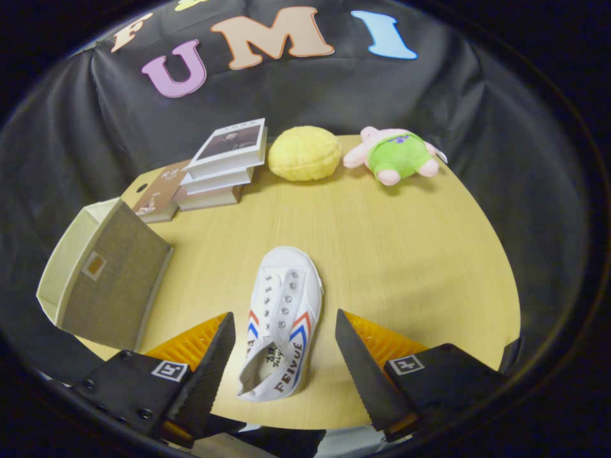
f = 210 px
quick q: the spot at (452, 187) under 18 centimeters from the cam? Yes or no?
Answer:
No.
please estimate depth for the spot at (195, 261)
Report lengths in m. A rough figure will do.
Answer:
0.35
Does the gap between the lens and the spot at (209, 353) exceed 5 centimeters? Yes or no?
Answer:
Yes.
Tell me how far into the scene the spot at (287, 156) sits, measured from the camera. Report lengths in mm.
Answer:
406
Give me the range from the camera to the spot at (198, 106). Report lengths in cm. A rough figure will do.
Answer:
63
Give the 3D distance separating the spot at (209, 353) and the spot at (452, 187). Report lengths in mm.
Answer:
539
